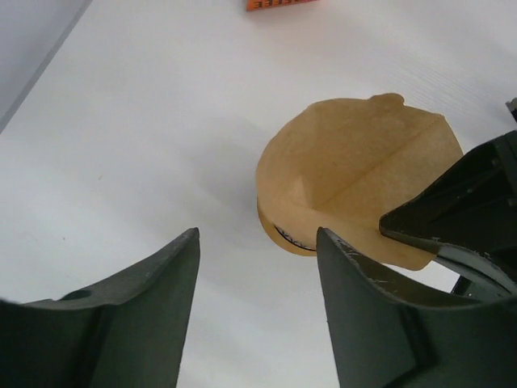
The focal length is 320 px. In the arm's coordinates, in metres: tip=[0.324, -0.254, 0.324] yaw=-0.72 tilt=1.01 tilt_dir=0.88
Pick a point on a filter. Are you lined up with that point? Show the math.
Filter: pixel (355, 174)
Where the gripper would land, going straight down: (269, 235)
Gap right in the picture: about 0.063 m
Gap up in the picture: about 0.039 m
Picture right, in the arm's axes = (cos(yaw), sin(yaw)) = (cos(-0.72), sin(-0.72)) = (0.752, -0.659)
Picture up, in the arm's axes = (-sin(yaw), cos(yaw)) = (0.659, 0.752)
Move = gap right * picture right + gap up * picture up = 0.063 * (0.752, -0.659) + 0.039 * (0.659, 0.752) = (0.073, -0.012) m
Goal = tip + move = (0.324, -0.254) + (0.073, -0.012) = (0.397, -0.266) m
Length of the move = sqrt(0.073^2 + (-0.012)^2) = 0.074 m
Lined up (within 0.02 m)? 0.074 >= 0.02, so no
